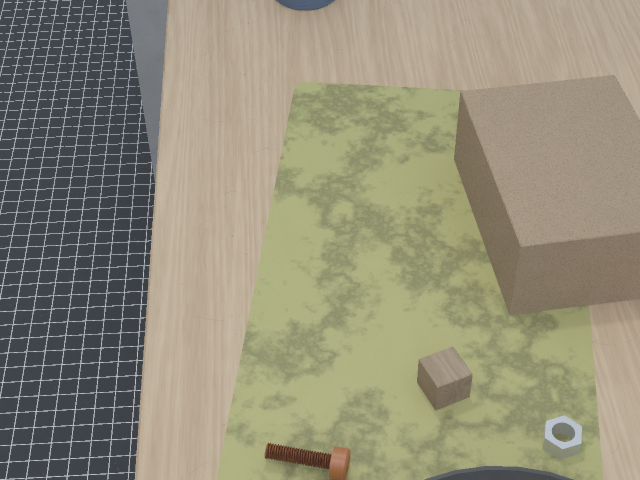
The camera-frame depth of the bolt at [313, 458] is 787 mm.
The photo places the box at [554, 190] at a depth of 882 mm.
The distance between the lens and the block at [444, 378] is 817 mm.
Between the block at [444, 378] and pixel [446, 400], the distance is 21 mm.
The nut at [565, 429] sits 812 mm from the camera.
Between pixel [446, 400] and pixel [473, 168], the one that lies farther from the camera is pixel [473, 168].
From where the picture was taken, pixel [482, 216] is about 947 mm away.
